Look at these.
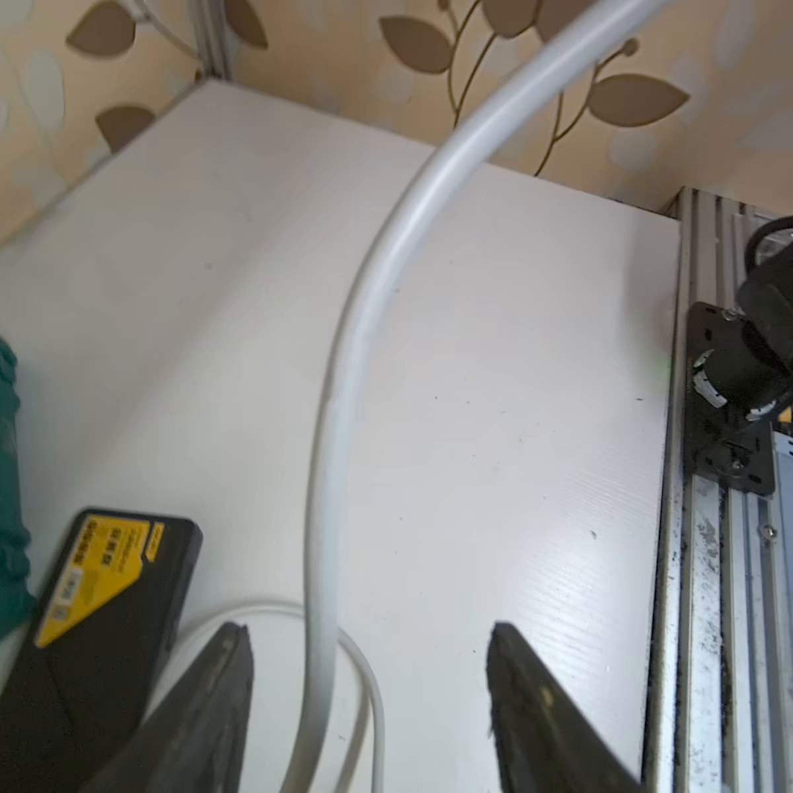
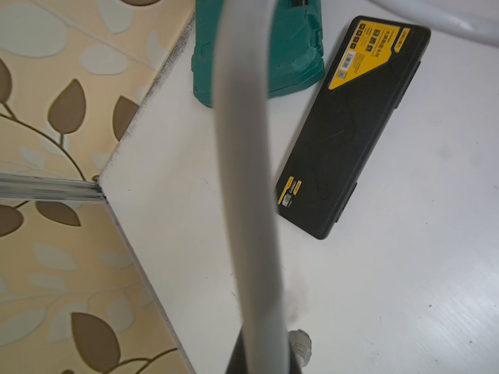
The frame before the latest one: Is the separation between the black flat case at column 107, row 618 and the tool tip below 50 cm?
yes

